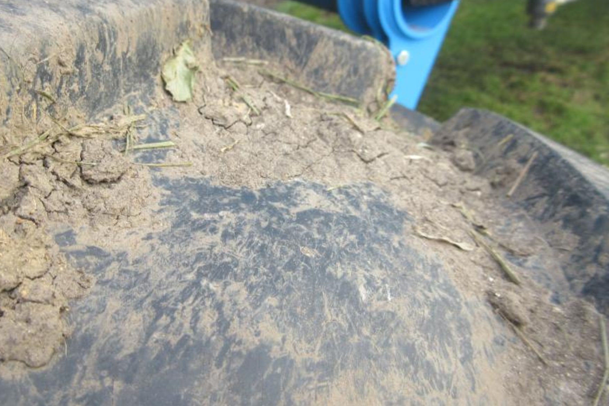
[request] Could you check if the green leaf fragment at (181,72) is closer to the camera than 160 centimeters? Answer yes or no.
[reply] yes
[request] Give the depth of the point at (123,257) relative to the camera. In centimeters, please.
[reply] 56.7 centimeters
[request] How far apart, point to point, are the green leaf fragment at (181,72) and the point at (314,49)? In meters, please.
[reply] 0.154 meters
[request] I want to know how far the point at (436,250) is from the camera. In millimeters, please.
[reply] 620 millimeters
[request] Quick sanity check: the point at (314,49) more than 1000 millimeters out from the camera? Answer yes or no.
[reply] no
